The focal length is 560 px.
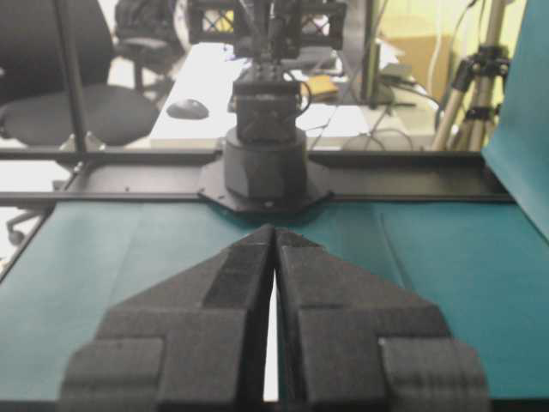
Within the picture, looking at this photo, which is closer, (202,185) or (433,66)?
(202,185)

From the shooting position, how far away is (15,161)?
84.6 centimetres

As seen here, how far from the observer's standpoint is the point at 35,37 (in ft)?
5.502

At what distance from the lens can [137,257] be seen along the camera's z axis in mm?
613

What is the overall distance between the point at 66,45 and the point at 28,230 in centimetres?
25.9

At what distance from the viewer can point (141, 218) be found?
0.686 m

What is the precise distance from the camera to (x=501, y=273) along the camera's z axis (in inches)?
23.70

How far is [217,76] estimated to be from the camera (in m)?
1.475

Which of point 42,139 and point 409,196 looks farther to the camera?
point 42,139

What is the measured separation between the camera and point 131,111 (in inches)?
63.27

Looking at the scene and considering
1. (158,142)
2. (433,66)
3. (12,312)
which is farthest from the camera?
(433,66)

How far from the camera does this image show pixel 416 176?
0.815 meters

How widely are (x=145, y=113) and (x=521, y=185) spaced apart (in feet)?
3.750

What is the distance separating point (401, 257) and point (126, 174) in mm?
406

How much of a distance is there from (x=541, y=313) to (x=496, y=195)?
243 millimetres

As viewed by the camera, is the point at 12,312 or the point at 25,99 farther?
the point at 25,99

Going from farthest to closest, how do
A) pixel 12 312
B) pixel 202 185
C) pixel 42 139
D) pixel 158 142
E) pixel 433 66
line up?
pixel 433 66
pixel 42 139
pixel 158 142
pixel 202 185
pixel 12 312

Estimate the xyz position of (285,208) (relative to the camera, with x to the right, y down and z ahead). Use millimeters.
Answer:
(17, -7, 674)

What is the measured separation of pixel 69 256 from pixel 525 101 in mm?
567

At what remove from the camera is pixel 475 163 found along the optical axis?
2.796ft

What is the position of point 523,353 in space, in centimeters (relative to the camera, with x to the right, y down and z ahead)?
(22.4, 12.3, 49.4)

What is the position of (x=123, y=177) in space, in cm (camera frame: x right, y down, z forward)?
(-20.9, -5.2, 79.2)

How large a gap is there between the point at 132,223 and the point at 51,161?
0.250 metres
